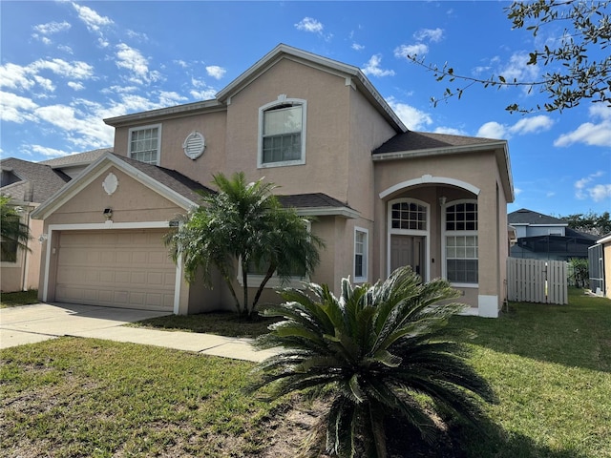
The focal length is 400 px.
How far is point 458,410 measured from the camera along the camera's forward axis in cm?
340

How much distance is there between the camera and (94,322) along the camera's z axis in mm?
9562

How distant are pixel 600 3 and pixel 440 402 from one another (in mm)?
3323

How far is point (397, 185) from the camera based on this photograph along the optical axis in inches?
512

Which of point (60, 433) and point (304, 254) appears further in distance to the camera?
point (304, 254)

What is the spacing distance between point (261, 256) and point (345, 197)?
337cm

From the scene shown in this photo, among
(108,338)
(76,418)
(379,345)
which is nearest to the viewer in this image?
(379,345)

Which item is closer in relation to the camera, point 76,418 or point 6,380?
point 76,418

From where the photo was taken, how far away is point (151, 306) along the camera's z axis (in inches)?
462

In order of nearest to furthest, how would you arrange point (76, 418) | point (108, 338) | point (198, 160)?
point (76, 418) < point (108, 338) < point (198, 160)

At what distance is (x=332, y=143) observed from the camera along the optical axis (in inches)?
466

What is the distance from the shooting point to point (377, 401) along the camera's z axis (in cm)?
350

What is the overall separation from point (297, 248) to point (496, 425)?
20.3ft

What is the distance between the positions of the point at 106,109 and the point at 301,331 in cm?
1571

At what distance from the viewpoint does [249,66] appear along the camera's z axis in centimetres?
1312

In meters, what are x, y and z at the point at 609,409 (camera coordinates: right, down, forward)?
(3.51, 2.09, 4.62)

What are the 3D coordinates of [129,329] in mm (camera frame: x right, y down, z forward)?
(-3902, 2231, 8867)

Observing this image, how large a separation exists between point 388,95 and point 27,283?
1601 centimetres

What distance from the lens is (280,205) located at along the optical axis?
32.8 feet

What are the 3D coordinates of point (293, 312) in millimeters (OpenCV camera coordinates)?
(-116, 810, 3883)

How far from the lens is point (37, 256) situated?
16844 millimetres

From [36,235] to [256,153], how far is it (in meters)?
10.7

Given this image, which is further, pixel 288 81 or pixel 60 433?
pixel 288 81
